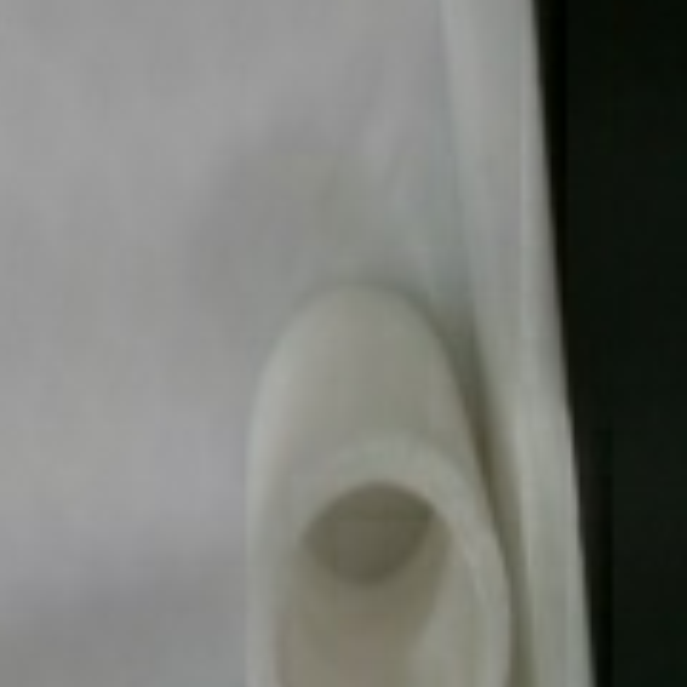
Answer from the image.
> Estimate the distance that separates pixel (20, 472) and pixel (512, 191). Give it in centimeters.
about 7.8cm
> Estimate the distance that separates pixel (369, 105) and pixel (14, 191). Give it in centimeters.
about 5.1cm
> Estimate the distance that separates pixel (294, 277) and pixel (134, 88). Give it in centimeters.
about 2.8cm
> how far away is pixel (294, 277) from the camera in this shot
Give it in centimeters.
about 13.2cm
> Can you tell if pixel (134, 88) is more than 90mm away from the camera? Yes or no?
yes
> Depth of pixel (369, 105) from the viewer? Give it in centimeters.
about 12.7cm
